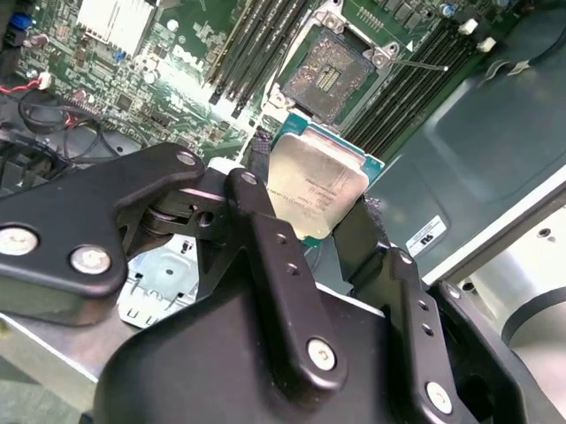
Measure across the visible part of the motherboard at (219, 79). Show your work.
Physical size ≈ 33.6 cm
Edges: (53, 79), (462, 79)
Size in the image = 462 - 53 = 409 px
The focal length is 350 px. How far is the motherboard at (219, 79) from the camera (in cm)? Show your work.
Depth = focal length * physical size / size in the image = 350 * 33.6 / 409 = 28.8 cm
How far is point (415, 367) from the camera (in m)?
0.071
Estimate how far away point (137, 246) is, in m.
0.096
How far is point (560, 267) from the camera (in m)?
0.321
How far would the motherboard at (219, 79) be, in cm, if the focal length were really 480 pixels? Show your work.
Depth = focal length * physical size / size in the image = 480 * 33.6 / 409 = 39.4 cm
